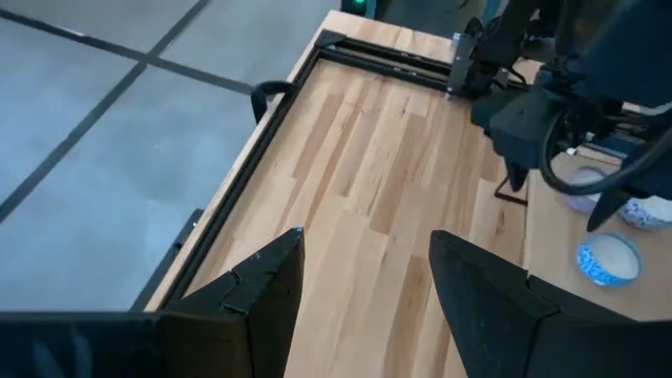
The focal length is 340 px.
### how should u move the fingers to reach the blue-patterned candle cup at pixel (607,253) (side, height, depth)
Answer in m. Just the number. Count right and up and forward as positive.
(0.307, -0.149, 0.253)

